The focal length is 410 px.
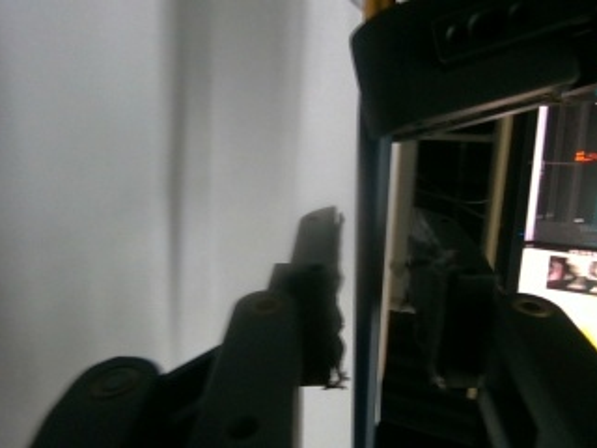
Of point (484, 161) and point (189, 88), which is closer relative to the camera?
point (189, 88)

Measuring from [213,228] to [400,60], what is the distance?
0.126 meters

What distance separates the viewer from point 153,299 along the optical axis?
0.523 feet

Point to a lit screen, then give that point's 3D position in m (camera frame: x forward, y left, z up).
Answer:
(594,187), at (1.351, -1.054, 0.130)

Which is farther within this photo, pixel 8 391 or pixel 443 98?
pixel 8 391

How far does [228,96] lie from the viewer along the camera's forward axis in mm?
180

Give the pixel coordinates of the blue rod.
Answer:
(372,308)

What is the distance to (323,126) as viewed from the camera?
0.271 m

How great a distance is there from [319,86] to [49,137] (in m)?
0.174

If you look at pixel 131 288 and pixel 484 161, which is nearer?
pixel 131 288

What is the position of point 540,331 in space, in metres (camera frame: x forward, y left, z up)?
(0.061, -0.038, -0.017)

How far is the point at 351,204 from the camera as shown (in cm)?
34.1

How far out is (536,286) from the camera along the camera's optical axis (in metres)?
1.454

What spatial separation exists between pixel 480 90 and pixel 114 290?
0.128 m

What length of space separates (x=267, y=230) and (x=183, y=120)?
8.4 cm

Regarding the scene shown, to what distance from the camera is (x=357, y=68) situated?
0.283 feet

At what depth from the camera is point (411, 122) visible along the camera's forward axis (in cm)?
7.9

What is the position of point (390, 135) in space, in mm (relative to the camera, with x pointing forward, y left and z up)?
(82, -19, 18)

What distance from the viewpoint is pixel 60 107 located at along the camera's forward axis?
11.8 cm
